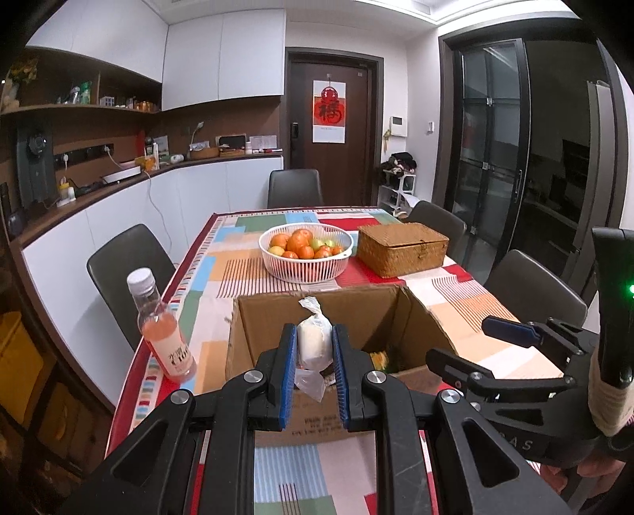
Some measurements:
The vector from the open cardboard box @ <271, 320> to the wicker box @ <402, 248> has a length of 417 mm.
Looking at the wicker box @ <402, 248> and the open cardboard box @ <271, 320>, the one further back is the wicker box.
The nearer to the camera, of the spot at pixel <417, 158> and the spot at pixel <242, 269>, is the spot at pixel <242, 269>.
